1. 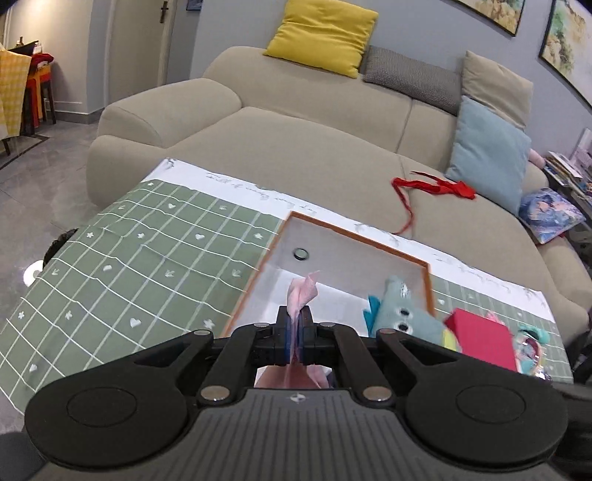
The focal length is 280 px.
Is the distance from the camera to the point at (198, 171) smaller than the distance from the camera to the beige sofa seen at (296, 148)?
yes
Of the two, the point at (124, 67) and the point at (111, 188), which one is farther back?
point at (124, 67)
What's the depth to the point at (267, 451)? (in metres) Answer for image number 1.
0.042
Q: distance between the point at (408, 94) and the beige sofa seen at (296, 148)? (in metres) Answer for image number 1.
0.672
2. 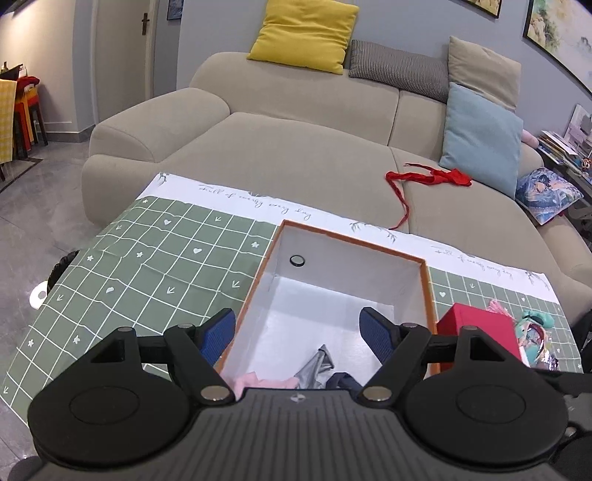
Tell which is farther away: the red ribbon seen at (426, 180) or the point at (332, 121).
point at (332, 121)
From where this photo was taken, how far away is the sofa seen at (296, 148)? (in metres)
0.854
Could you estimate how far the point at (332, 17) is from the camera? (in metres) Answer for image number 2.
0.927
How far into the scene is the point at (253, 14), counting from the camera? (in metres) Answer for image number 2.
0.999
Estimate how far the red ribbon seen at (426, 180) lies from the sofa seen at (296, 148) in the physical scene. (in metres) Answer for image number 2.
0.435
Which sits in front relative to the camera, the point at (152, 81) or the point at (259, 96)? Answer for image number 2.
point at (259, 96)
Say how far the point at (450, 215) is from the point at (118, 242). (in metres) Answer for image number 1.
0.859
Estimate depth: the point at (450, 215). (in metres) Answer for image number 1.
0.756
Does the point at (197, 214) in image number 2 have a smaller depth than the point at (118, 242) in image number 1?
no
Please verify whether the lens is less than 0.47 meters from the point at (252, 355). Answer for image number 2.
yes
